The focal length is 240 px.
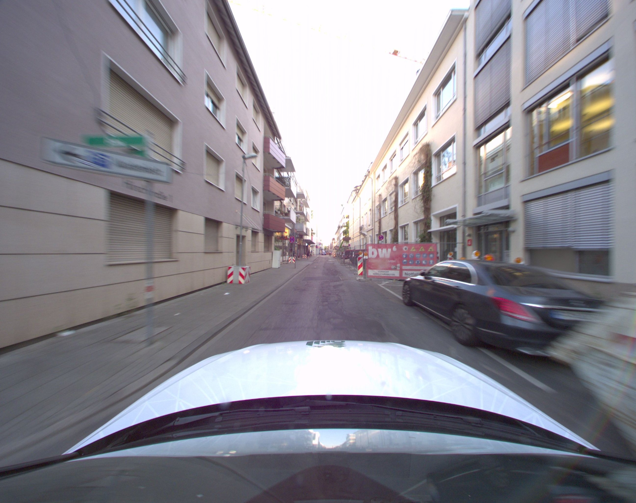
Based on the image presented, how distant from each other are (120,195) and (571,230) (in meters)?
11.9

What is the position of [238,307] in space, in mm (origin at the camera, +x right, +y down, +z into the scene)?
(-2332, 1568, 6614)

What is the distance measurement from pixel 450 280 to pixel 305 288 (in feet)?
21.7

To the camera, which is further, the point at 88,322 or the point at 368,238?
the point at 368,238

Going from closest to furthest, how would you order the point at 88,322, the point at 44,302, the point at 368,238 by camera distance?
the point at 44,302 → the point at 88,322 → the point at 368,238

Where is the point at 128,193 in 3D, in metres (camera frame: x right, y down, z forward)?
(-4.53, -1.30, 5.56)

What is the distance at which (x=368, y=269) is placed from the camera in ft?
42.0

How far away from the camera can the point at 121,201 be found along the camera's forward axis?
5679mm

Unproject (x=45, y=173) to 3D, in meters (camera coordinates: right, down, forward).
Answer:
(-4.57, -1.25, 3.92)

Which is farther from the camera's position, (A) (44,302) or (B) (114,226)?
(B) (114,226)

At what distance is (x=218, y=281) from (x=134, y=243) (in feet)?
14.8

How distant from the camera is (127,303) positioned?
5558 millimetres

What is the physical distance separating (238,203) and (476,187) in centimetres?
1175

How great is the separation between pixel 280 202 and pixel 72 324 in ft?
69.8

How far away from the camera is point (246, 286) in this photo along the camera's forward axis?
1047 cm

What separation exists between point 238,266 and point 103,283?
627cm

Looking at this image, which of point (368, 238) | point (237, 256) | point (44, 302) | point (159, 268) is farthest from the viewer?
point (368, 238)

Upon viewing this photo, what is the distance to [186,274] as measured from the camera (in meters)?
7.95

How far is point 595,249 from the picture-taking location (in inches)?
241

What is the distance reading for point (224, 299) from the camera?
754 cm

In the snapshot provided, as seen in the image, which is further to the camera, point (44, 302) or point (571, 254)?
point (571, 254)

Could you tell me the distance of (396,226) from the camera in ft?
75.6

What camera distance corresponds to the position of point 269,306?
276 inches
